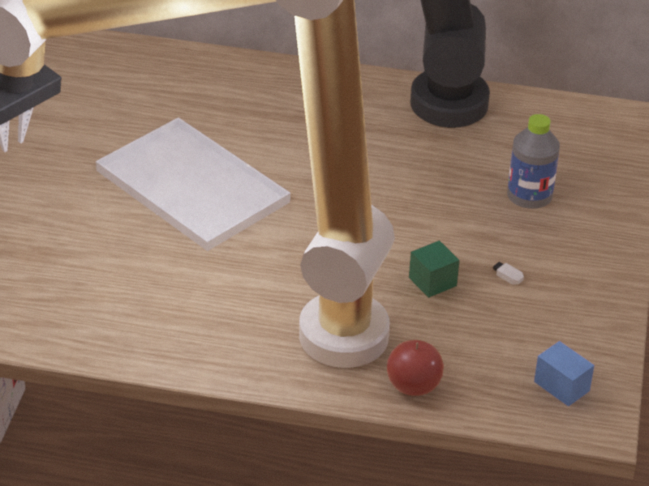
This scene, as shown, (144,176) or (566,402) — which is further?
(144,176)

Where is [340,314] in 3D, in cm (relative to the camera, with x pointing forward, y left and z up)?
(220.0, -2.0, -9.1)

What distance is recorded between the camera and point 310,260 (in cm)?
214.1

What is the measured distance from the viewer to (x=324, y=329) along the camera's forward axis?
2.234m

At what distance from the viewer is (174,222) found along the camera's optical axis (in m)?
2.426

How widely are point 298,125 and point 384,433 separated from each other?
2.037 feet

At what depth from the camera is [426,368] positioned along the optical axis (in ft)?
7.070

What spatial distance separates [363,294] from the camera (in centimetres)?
214.1

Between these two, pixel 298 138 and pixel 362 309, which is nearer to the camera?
pixel 362 309

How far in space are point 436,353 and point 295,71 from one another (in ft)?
2.329

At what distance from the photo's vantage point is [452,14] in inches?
99.28

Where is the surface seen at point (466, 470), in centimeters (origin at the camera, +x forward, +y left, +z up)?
(328.0, -26.6, -42.8)

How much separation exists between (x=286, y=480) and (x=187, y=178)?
0.920 meters

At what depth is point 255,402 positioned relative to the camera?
2181 millimetres

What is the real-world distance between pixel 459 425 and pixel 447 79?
0.627m

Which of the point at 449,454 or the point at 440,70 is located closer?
the point at 440,70

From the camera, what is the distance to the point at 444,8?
251.4 cm
